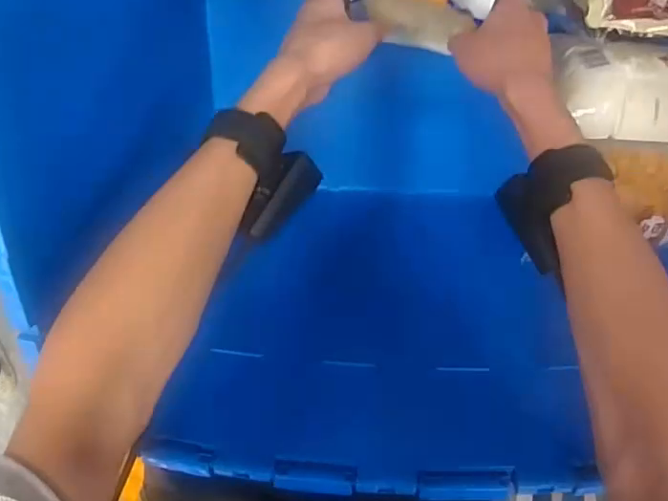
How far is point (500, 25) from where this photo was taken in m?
0.39

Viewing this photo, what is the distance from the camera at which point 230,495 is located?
1.562ft

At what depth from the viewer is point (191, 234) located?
1.029 feet

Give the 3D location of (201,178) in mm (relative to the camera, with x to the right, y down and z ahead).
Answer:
(-75, -40, 325)

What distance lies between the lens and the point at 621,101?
1.344ft

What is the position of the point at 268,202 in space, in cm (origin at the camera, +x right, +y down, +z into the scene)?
(-4.3, -3.2, 38.8)

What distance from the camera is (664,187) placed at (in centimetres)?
46.8

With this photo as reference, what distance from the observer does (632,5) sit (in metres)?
0.36

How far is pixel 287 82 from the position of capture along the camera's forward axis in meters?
0.37

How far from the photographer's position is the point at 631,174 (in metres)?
0.47

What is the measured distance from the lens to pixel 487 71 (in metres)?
0.37

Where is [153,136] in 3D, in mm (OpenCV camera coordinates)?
(-161, -98, 500)
